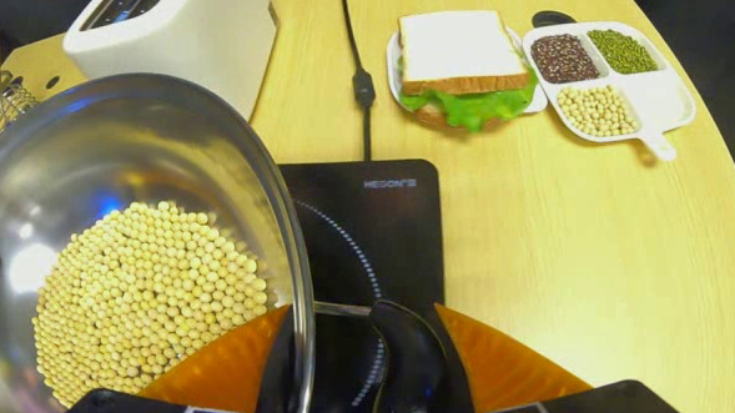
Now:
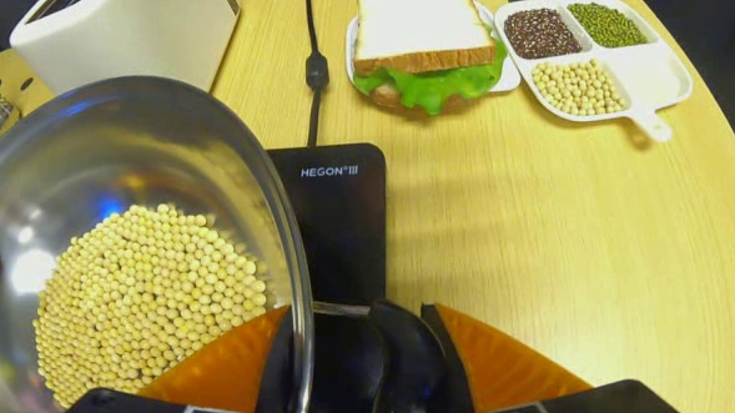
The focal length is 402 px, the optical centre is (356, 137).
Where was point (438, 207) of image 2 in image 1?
[474, 218]
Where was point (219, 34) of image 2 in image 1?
[262, 46]
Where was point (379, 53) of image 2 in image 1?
[427, 76]
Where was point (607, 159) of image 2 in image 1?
[619, 175]
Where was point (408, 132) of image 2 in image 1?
[447, 148]
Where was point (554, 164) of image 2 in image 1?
[575, 179]
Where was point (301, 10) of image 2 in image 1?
[339, 25]
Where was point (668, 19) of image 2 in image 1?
[675, 45]
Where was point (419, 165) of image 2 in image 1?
[458, 178]
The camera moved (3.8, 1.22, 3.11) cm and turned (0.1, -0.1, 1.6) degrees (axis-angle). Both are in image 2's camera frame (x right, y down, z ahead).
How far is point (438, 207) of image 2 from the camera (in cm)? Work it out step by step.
In image 1: (474, 218)
Lens distortion: too large to triangulate
Estimated depth ≈ 24.3 cm
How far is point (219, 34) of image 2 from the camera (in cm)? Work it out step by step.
In image 1: (262, 46)
Lens distortion: too large to triangulate
Estimated depth ≈ 38.1 cm
